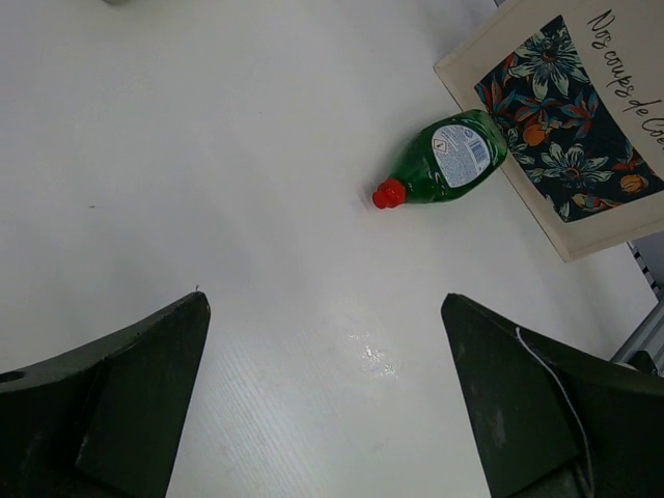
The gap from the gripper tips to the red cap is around 29.0 cm.
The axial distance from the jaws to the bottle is 31.3 cm.
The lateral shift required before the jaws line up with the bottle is 14.5 cm to the right.
